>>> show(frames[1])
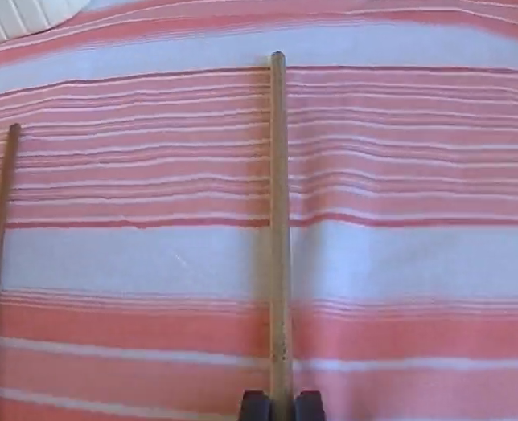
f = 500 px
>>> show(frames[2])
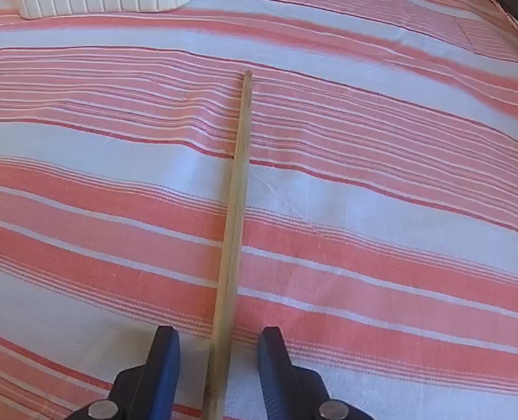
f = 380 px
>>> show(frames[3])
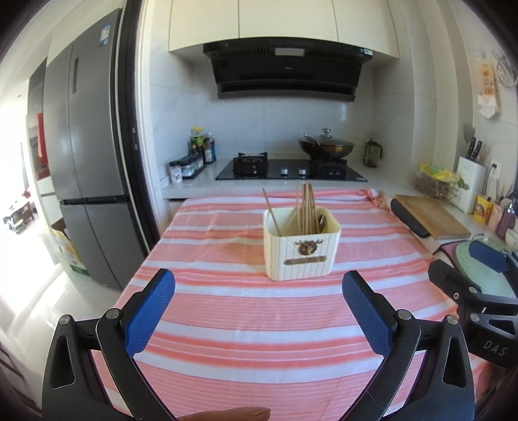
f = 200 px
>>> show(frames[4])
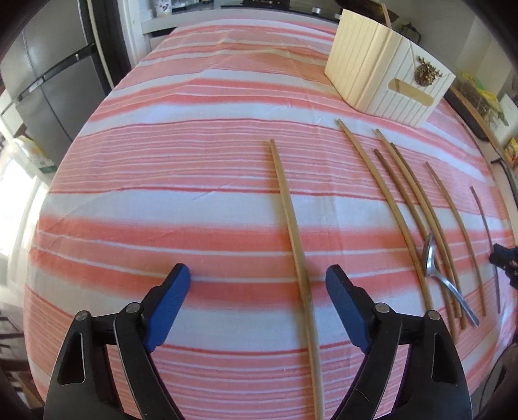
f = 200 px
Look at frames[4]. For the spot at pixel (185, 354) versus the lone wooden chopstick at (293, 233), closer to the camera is the spot at pixel (185, 354).
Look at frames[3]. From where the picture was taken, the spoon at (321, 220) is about 48.0 cm away.
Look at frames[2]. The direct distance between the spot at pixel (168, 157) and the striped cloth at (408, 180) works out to 11.4 cm.
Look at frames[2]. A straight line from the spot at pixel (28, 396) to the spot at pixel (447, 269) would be 16.9 cm long.
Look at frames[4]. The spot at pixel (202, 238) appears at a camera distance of 12.4 cm.
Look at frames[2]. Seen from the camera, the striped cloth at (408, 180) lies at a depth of 17.6 cm.
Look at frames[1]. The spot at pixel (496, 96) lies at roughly 17.9 cm from the camera.
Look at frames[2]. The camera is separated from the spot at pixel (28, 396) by 9.9 cm.
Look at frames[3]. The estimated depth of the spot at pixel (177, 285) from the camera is 42.1 cm.
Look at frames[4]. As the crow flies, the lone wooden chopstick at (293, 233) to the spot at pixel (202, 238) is 5.9 cm.
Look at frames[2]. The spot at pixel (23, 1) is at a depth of 24.1 cm.
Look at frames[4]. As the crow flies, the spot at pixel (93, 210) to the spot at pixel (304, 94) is 24.9 cm.
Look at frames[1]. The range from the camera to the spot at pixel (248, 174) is 16.9 cm.
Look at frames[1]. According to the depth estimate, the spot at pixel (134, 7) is 25.5 cm from the camera.
